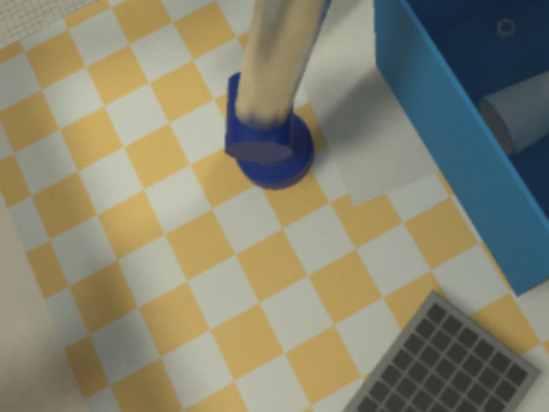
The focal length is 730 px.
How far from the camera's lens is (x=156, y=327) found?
79.0 centimetres

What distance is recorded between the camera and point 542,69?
791 mm

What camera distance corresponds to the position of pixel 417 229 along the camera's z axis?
0.773 meters

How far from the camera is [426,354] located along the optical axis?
2.382 ft

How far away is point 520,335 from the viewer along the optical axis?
2.403 ft

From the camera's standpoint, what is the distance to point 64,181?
0.846 m

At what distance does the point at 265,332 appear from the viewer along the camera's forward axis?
2.533ft

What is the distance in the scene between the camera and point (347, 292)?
769 millimetres

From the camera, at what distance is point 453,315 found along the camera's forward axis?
734mm
